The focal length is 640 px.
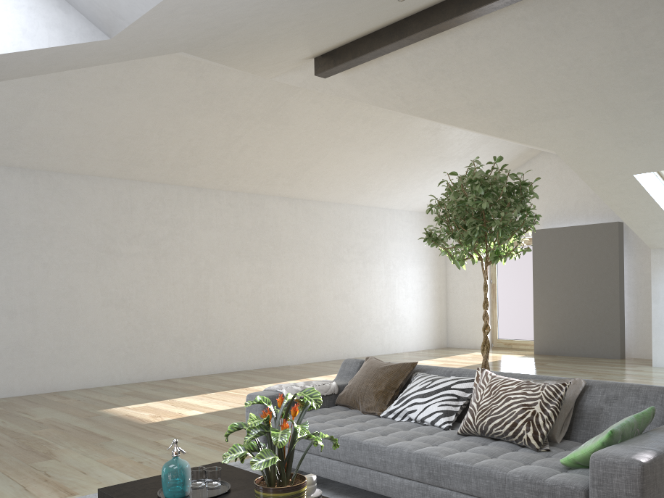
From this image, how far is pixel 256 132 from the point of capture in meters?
8.77

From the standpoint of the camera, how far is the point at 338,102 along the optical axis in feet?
28.2

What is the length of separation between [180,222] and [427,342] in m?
5.72

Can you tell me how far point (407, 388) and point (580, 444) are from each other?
109 cm

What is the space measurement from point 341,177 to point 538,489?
8.49m

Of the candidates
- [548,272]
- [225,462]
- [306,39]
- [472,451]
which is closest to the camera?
[225,462]

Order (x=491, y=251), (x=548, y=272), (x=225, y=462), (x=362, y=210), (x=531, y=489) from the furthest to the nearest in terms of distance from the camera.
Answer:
(x=362, y=210), (x=548, y=272), (x=491, y=251), (x=531, y=489), (x=225, y=462)

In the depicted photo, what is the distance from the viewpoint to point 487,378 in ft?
10.7

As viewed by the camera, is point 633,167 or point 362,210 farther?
point 362,210

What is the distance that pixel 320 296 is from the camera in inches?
437

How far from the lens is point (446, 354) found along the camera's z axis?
11.6 m

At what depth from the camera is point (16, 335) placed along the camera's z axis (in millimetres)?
7996

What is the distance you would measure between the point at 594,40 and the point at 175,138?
5114 millimetres

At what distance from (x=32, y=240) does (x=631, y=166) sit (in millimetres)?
7228

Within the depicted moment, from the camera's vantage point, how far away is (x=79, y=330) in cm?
847

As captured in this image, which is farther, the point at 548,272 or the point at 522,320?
the point at 522,320

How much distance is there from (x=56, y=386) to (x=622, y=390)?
23.7 ft

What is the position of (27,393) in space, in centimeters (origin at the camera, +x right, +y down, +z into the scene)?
(-371, 177, 801)

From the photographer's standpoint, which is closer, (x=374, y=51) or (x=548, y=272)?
(x=374, y=51)

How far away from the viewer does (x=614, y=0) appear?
5.20m

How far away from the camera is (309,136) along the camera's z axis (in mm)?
9208

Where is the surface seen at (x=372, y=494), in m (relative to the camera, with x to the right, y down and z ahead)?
(0.23, 1.40, 3.56)

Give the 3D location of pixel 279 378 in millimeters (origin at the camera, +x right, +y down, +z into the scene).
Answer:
(-736, 1807, 8954)
